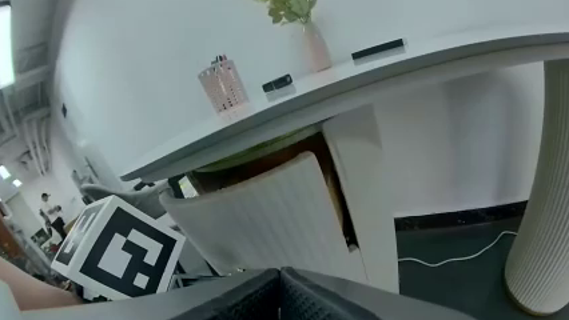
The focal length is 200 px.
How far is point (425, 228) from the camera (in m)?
0.78
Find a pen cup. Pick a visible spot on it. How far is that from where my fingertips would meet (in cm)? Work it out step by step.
Where the fingertips would meet: at (266, 261), depth ≈ 10.7 cm
Pen cup: at (225, 83), depth ≈ 42.0 cm
Ahead = object depth - fingertip depth = 42.0 - 10.7 = 31.3 cm
Right of the fingertips ≈ -11.2 cm
Down from the fingertips ≈ -23.7 cm
Total distance = sqrt(ahead^2 + right^2 + down^2) = sqrt(31.3^2 + (-11.2)^2 + (-23.7)^2) = 40.8 cm
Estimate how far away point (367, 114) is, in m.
0.28
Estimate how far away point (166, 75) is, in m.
0.98
